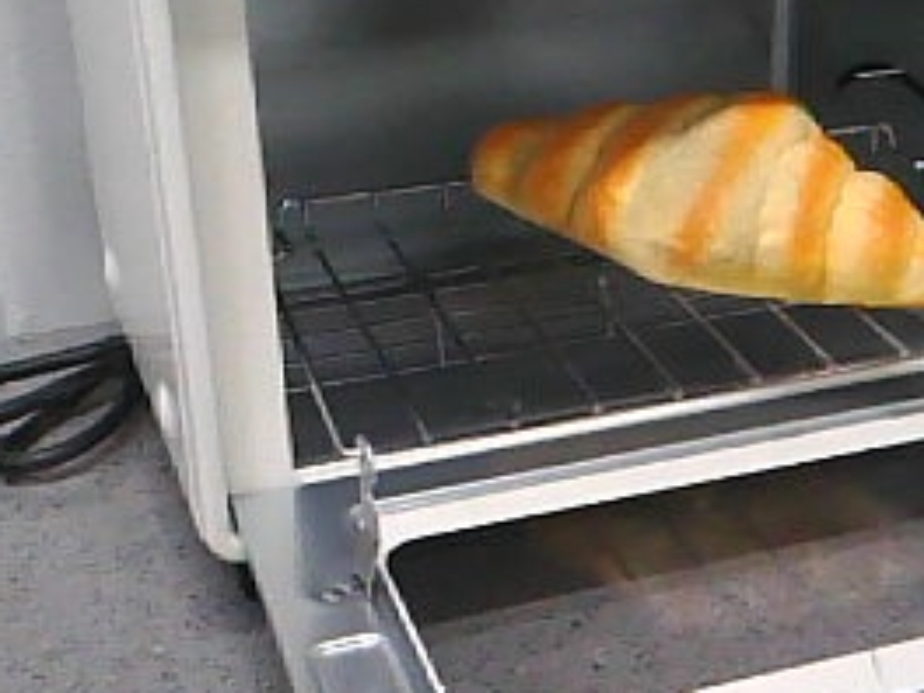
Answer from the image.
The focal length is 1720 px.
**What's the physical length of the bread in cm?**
14.3 cm

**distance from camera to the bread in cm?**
48.5 cm

